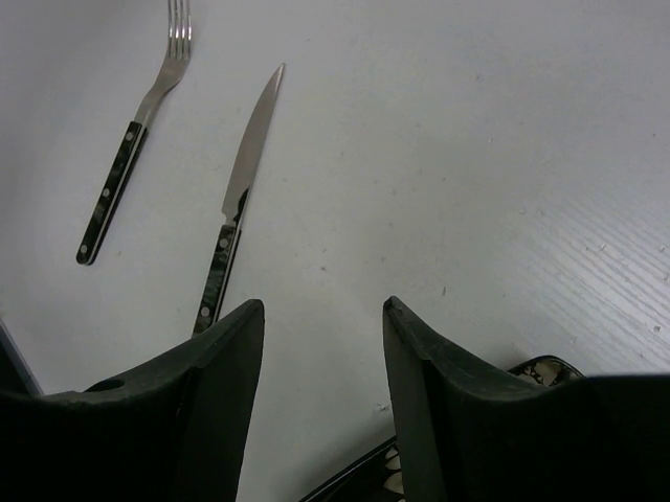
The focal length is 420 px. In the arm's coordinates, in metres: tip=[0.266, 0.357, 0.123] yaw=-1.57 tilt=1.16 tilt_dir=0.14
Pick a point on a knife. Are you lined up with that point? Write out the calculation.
Knife: pixel (249, 152)
Going straight down, the gripper lands at: (380, 328)
Error right in the image ≈ -0.085 m
Error up in the image ≈ 0.123 m
Image right, in the arm's axes = (cos(yaw), sin(yaw)) = (cos(-1.57), sin(-1.57)) = (0.001, -1.000)
Image up, in the arm's axes = (-sin(yaw), cos(yaw)) = (1.000, 0.001)
Move = error right · image right + error up · image up = -0.085 · (0.001, -1.000) + 0.123 · (1.000, 0.001) = (0.123, 0.085) m
New position = tip + move = (0.266, 0.357) + (0.123, 0.085) = (0.389, 0.442) m
Length of the move = √(0.123² + 0.085²) = 0.150 m
Lined up (within 0.02 m)? 0.150 ≥ 0.02, so no
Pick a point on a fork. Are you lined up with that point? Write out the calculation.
Fork: pixel (178, 54)
Going straight down, the gripper lands at: (380, 328)
Error right in the image ≈ -0.150 m
Error up in the image ≈ 0.218 m
Image right, in the arm's axes = (cos(yaw), sin(yaw)) = (cos(-1.57), sin(-1.57)) = (0.001, -1.000)
Image up, in the arm's axes = (-sin(yaw), cos(yaw)) = (1.000, 0.001)
Move = error right · image right + error up · image up = -0.150 · (0.001, -1.000) + 0.218 · (1.000, 0.001) = (0.218, 0.150) m
New position = tip + move = (0.266, 0.357) + (0.218, 0.150) = (0.484, 0.507) m
Length of the move = √(0.218² + 0.150²) = 0.265 m
Lined up (within 0.02 m)? 0.265 ≥ 0.02, so no
